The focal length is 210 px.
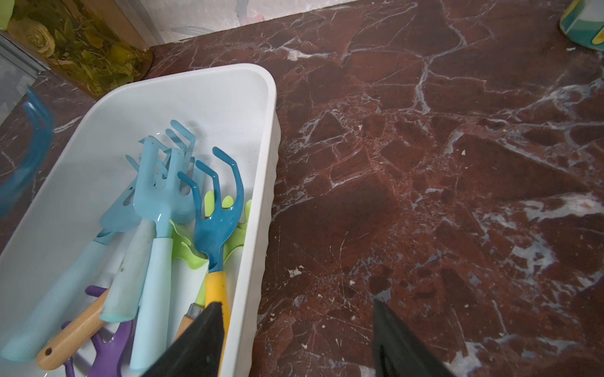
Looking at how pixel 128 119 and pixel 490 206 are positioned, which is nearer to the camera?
pixel 490 206

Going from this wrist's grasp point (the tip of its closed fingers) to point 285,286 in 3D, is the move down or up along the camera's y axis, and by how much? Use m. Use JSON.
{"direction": "down", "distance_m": 0.032}

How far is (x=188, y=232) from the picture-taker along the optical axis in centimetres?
22.6

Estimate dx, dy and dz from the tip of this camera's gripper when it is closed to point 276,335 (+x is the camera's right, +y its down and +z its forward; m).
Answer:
(-0.016, 0.065, 0.086)

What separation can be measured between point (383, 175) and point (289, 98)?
16.1 cm

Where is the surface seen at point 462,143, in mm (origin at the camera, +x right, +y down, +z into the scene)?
(167, -44, 211)

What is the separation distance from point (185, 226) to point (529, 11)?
0.466m

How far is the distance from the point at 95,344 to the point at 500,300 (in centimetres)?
35.8

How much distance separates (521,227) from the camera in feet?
0.565

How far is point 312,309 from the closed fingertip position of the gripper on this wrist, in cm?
10.0

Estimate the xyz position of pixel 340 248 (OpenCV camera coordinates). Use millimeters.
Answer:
(43, 51, 197)

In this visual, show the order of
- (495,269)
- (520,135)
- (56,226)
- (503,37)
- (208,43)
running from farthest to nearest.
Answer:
(208,43), (503,37), (56,226), (520,135), (495,269)

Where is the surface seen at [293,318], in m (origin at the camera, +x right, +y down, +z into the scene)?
(-0.001, 0.104, 0.183)

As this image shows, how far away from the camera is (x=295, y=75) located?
0.306 metres

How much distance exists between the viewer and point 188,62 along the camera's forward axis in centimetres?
38.7

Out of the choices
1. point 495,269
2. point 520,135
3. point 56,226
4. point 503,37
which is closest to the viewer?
point 495,269

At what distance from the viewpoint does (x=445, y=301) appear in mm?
165

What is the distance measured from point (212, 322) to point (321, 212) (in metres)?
0.147

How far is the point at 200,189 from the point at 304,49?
0.818ft

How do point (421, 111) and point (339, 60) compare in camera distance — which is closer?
point (421, 111)

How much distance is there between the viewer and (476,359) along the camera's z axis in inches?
5.82

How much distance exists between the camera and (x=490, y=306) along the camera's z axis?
0.157 m

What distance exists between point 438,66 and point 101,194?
17.20 inches

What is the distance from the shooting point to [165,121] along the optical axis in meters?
0.292

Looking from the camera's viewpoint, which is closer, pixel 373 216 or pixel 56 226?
pixel 373 216

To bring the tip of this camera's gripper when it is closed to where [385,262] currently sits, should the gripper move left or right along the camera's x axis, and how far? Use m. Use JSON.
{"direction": "right", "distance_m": 0.078}

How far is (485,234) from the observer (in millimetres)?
176
